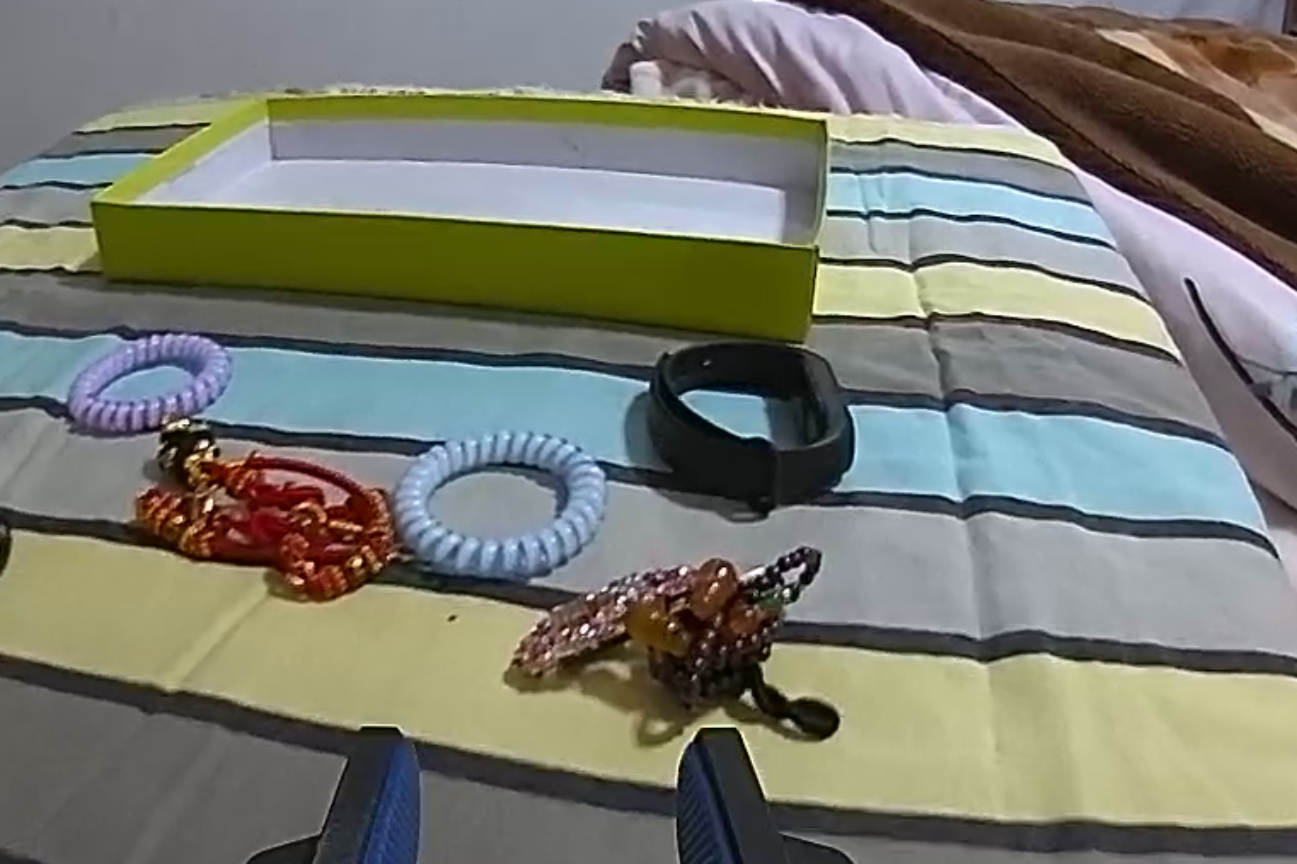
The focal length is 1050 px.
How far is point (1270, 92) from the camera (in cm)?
76.8
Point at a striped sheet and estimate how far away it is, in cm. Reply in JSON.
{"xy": [1091, 757], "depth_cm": 19.4}
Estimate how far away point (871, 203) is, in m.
0.44
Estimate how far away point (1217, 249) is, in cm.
49.8
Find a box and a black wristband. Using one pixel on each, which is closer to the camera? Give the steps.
Box: pixel (249, 218), depth ≈ 36.4 cm
Black wristband: pixel (713, 457), depth ≈ 27.1 cm
Compare the depths: 27.1 < 36.4
Closer to the camera: black wristband
